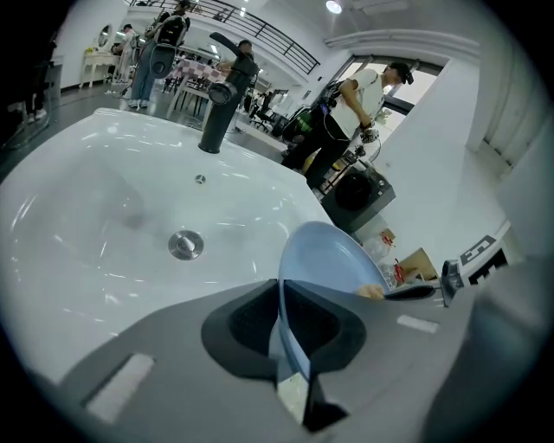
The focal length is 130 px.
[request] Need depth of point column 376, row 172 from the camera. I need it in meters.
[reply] approx. 1.303 meters
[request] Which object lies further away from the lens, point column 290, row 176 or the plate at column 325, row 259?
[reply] point column 290, row 176
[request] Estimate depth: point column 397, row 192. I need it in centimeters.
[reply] approx. 160.2 centimeters
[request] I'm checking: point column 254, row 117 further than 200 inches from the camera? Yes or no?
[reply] no
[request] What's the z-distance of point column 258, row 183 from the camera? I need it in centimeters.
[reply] approx. 25.2 centimeters
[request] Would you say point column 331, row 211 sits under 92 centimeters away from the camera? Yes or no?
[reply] no
